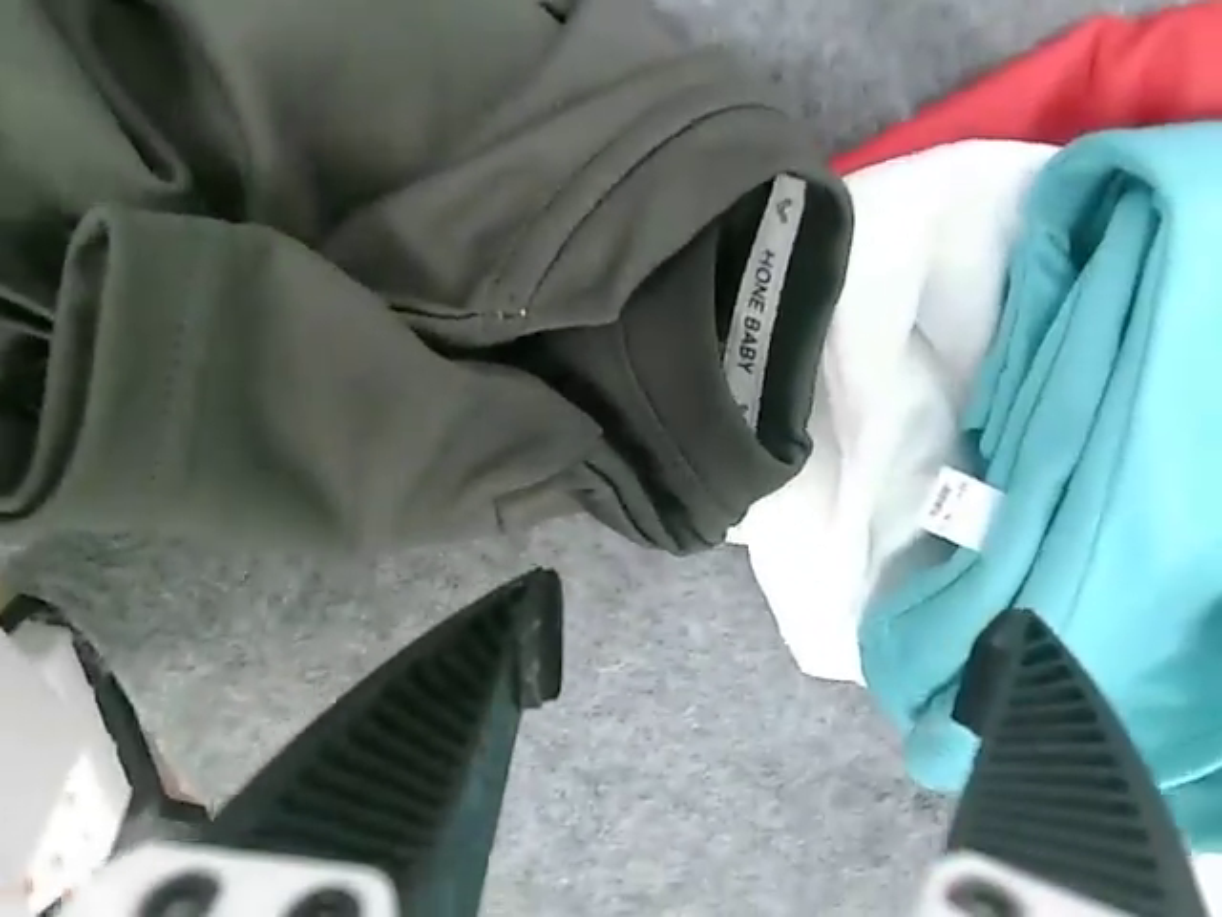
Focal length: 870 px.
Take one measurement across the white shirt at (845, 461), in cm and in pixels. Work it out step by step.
Physical size ≈ 13.1 cm
Edge pixels: (784, 639), (958, 142)
Size in pixels = √((958 − 784)² + (639 − 142)²) = 527 px
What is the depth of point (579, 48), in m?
0.18
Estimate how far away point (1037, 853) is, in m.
0.08
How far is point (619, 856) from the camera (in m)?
0.26
